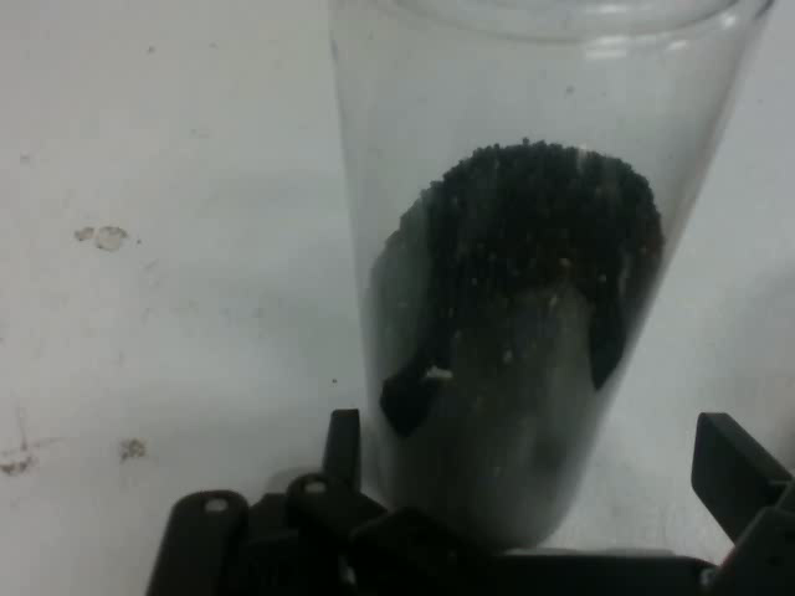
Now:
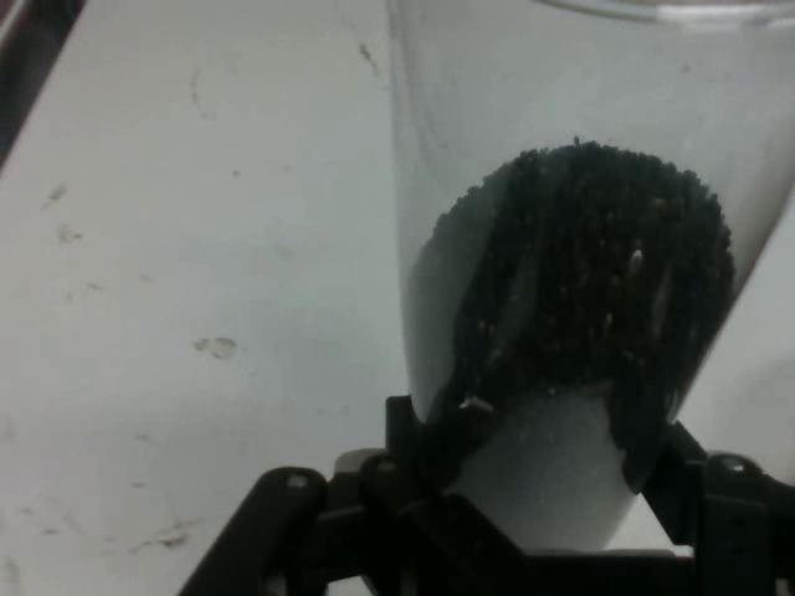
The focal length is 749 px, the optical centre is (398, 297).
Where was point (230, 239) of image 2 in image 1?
[137, 119]
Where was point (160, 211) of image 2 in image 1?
[56, 87]
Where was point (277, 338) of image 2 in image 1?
[182, 230]
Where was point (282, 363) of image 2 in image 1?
[185, 258]
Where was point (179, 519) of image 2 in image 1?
[27, 439]
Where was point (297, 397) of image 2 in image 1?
[200, 298]
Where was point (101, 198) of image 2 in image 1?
out of view
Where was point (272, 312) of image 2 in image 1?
[179, 200]
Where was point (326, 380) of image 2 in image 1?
[238, 279]
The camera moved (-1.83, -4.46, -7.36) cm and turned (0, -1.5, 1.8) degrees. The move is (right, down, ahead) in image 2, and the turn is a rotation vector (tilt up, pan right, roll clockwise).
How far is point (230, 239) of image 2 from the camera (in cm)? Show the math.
In image 1: (137, 119)
Lens distortion: small
Without the rotation = (137, 119) rotated by (0, 1.5, -1.8) degrees = (153, 128)
Parallax in y = 128 - 239 = -111 px
Pixels from centre = 128 - 297 = -169 px
Depth = (focal length × move down - pixels from centre × move ahead) / parallax = (749 × (-4.46) - (-169) × (-7.36)) / (-111) = (-3340.54 - 1243.84) / (-111) = -4584.38 / (-111) = 41.3 cm
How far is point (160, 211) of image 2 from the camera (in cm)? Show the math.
In image 1: (56, 87)
Lens distortion: small
Without the rotation = (56, 87) rotated by (0, 1.5, -1.8) degrees = (73, 100)
Parallax in y = 100 - 211 = -111 px
Pixels from centre = 100 - 297 = -197 px
Depth = (focal length × move down - pixels from centre × move ahead) / parallax = (749 × (-4.46) - (-197) × (-7.36)) / (-111) = (-3340.54 - 1449.92) / (-111) = -4790.46 / (-111) = 43.2 cm
